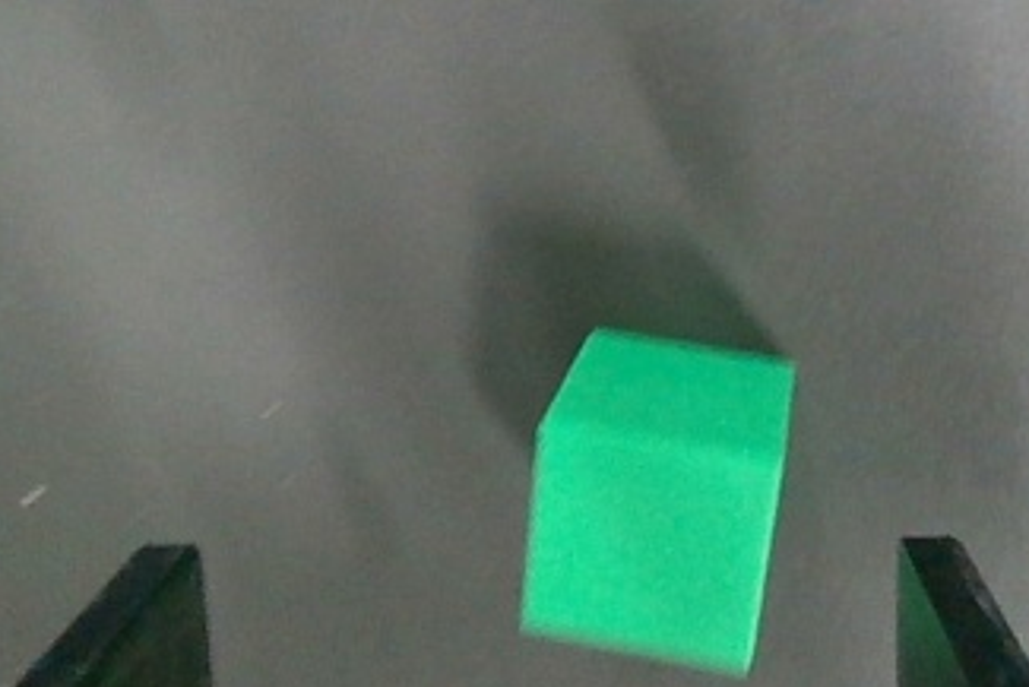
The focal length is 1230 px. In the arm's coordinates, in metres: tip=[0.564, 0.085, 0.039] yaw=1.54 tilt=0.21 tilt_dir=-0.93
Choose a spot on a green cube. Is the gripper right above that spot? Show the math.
Green cube: pixel (663, 435)
Going straight down, the gripper lands at: (581, 561)
Offset right in the picture ≈ 0.012 m
Offset up in the picture ≈ 0.020 m
Picture right, in the arm's axes = (cos(yaw), sin(yaw)) = (cos(1.54), sin(1.54)) = (0.031, 1.000)
Picture up, in the arm's axes = (-sin(yaw), cos(yaw)) = (-1.000, 0.031)
Move = offset right × picture right + offset up × picture up = 0.012 × (0.031, 1.000) + 0.020 × (-1.000, 0.031) = (-0.020, 0.013) m
New position = tip + move = (0.564, 0.085) + (-0.020, 0.013) = (0.544, 0.098) m
Length of the move = √((-0.020)² + 0.013²) = 0.024 m
Lined up (within 0.02 m)? 0.024 ≥ 0.02, so no
